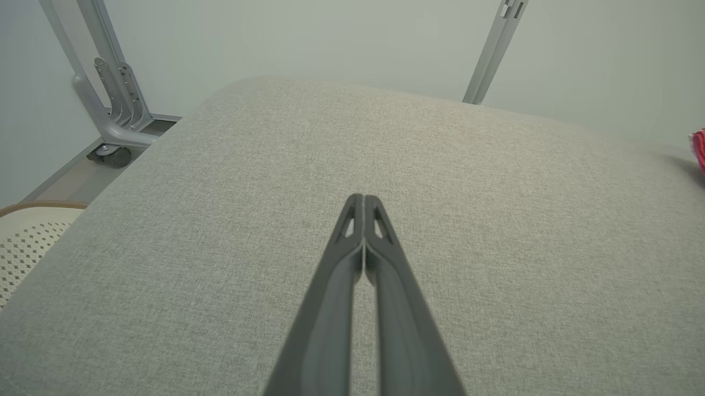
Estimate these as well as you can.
Query: Need the closer of the spot at pixel (x=309, y=91) and the spot at pixel (x=635, y=197) to the camera.
Result: the spot at pixel (x=635, y=197)
Query: So which is further, the spot at pixel (x=125, y=354) or the spot at pixel (x=368, y=50)?
Result: the spot at pixel (x=368, y=50)
Query: What is the distance between the camera and the spot at pixel (x=231, y=31)?
Result: about 66.4 centimetres
Query: Please estimate how far the spot at pixel (x=635, y=197) lies from the spot at pixel (x=231, y=31).
Result: about 84.2 centimetres
Query: Estimate the distance between the camera and the spot at pixel (x=83, y=132).
Result: about 67.0 centimetres
Query: dist the spot at pixel (x=83, y=132) to the spot at pixel (x=368, y=50)?
Result: about 76.7 centimetres
Query: what depth is the spot at pixel (x=515, y=18) at
Result: about 61.0 centimetres
